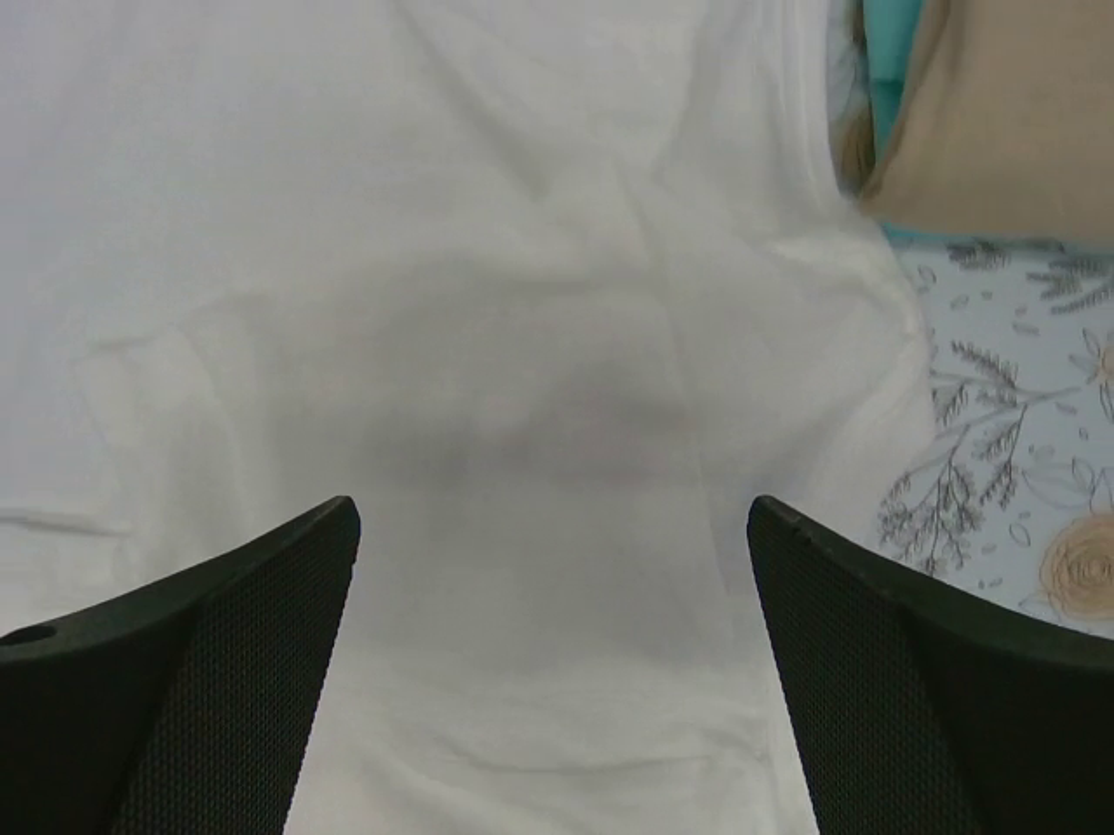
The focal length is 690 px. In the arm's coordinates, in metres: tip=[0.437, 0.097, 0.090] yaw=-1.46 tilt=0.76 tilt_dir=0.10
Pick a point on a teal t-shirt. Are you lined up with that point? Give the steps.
Teal t-shirt: at (885, 79)
Going straight down, the gripper lands at: (552, 458)
Gap right in the image ≈ 0.096 m
Gap up in the image ≈ 0.114 m
Image right, in the arm's axes = (cos(yaw), sin(yaw)) = (cos(-1.46), sin(-1.46)) = (0.111, -0.994)
Image up, in the arm's axes = (-sin(yaw), cos(yaw)) = (0.994, 0.111)
Move = gap right · image right + gap up · image up = 0.096 · (0.111, -0.994) + 0.114 · (0.994, 0.111) = (0.124, -0.083) m
Goal = tip + move = (0.437, 0.097) + (0.124, -0.083) = (0.561, 0.014) m
Length of the move = √(0.124² + (-0.083)²) = 0.149 m
Lined up (within 0.02 m)? 0.149 ≥ 0.02, so no
